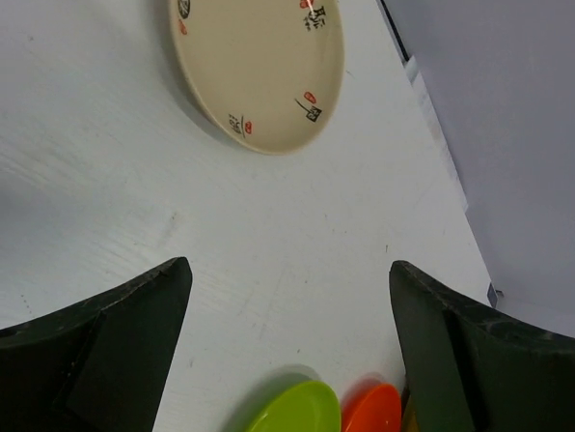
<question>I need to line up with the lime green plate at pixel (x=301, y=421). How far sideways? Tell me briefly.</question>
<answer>Should be 0.005 meters right.</answer>
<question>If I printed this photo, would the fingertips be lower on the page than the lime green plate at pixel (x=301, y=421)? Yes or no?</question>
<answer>No.</answer>
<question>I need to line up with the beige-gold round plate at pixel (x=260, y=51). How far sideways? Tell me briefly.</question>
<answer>Should be 0.023 meters left.</answer>
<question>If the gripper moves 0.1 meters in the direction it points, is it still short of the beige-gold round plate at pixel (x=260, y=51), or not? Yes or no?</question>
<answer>yes</answer>
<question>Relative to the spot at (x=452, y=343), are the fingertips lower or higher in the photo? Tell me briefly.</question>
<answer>The fingertips are higher in the photo.</answer>
